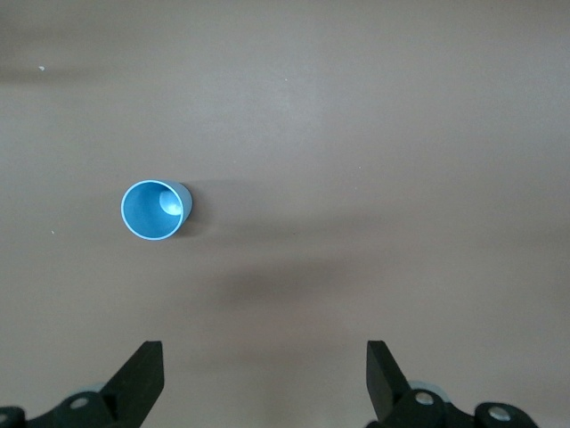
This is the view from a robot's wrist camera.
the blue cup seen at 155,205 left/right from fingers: Left: 192 millimeters.
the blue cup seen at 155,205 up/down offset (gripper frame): Up: 49 millimeters.
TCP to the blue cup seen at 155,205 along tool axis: 365 millimeters.
